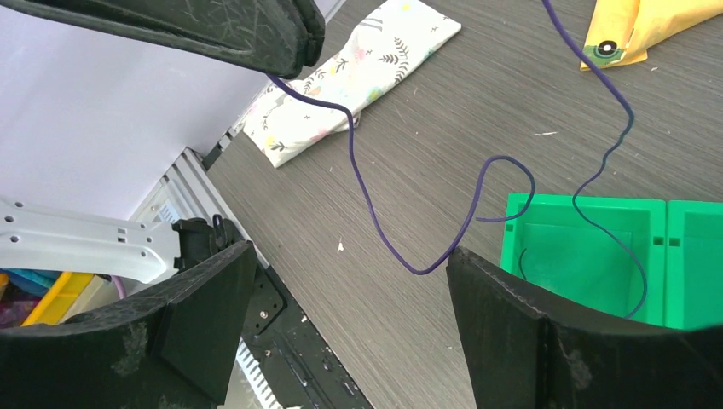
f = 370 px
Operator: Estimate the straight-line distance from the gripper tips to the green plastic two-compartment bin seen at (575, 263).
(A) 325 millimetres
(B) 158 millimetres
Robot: (A) 325 millimetres
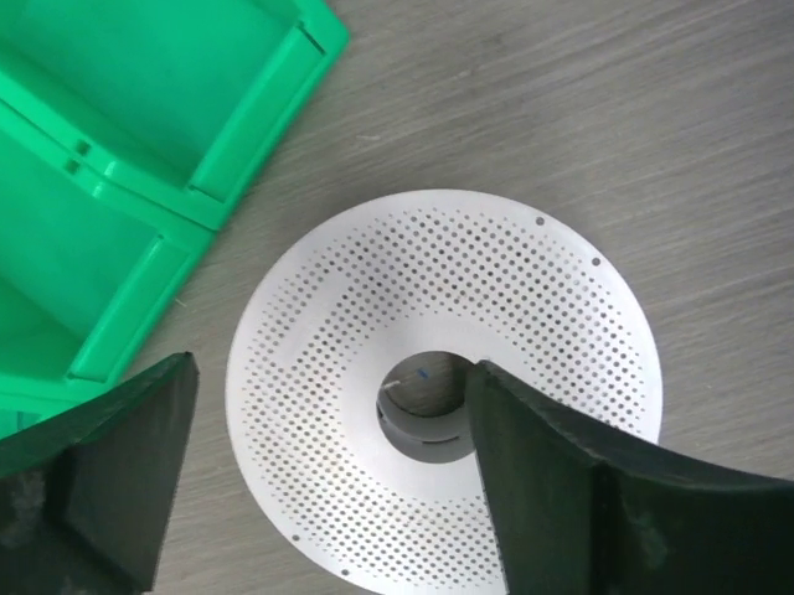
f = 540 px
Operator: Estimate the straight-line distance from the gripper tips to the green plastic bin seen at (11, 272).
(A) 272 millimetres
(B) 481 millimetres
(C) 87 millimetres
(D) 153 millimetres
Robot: (A) 272 millimetres
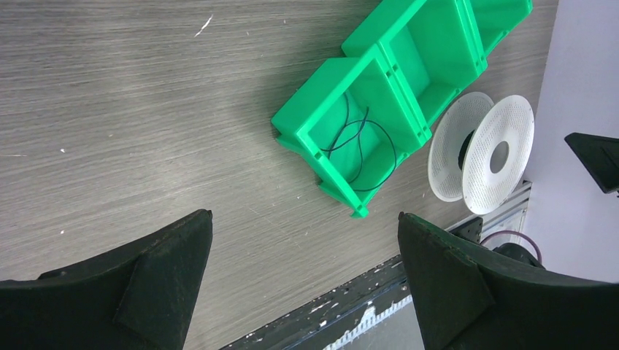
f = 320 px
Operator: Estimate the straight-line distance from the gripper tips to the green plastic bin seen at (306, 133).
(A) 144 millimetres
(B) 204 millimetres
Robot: (A) 144 millimetres
